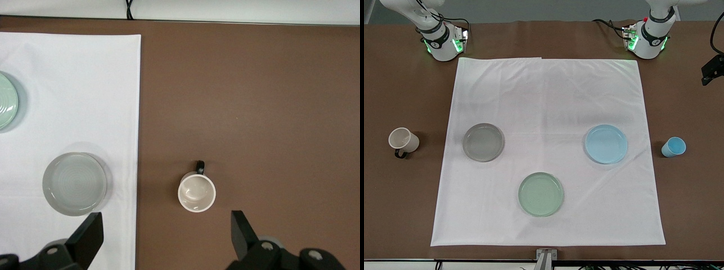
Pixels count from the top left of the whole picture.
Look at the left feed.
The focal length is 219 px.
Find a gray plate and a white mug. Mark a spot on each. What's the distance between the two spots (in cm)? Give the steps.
Gray plate: pixel (74, 184), depth ≈ 63.7 cm
White mug: pixel (196, 191), depth ≈ 62.8 cm
Gap in the image plane ≈ 35.9 cm
Depth gap = 63.7 - 62.8 = 0.9 cm
Distance = sqrt(gap in the image plane^2 + depth gap^2) = sqrt(35.9^2 + 0.9^2) = 35.9 cm
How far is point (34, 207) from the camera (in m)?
0.642
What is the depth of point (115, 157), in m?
0.636
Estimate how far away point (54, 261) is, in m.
0.096
